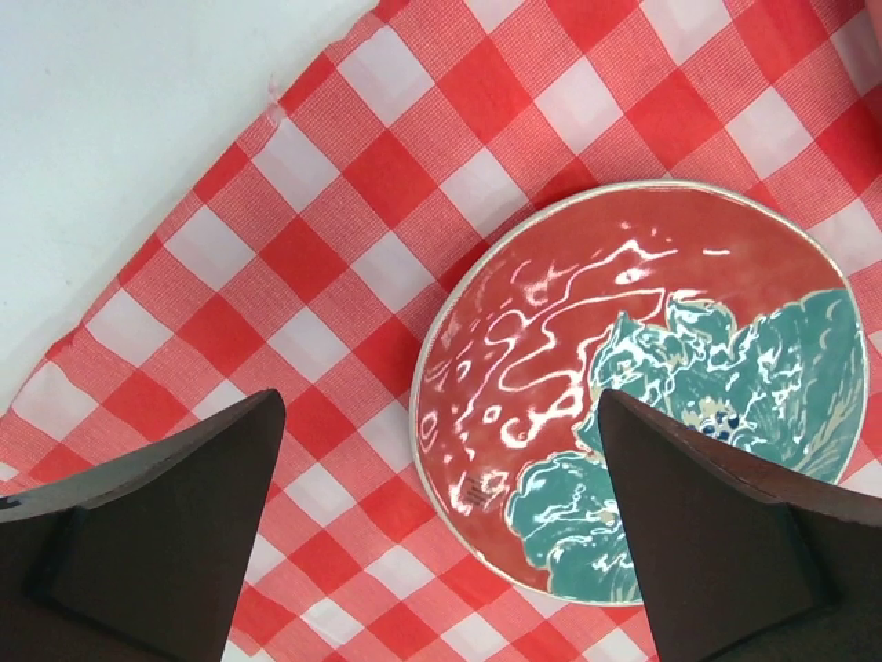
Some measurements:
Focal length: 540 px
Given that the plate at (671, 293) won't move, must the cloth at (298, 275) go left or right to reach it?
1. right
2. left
1
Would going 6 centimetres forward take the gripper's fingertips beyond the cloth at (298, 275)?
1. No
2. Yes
1
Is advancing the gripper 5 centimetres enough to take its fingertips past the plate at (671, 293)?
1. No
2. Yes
1
